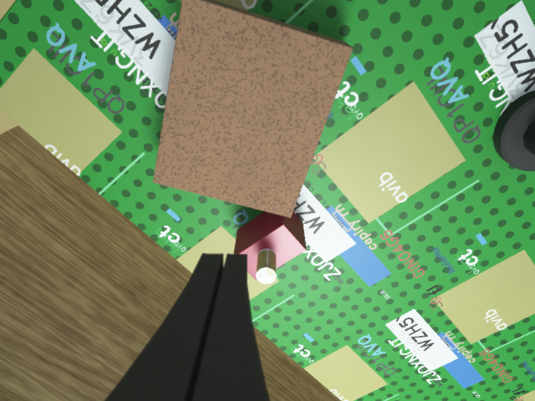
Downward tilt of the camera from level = 62 degrees
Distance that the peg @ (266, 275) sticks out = 4 centimetres
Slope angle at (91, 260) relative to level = 90 degrees
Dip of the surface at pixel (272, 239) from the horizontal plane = 0 degrees
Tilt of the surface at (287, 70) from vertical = 90 degrees
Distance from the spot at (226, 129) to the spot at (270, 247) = 14 centimetres
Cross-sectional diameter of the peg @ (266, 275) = 2 centimetres
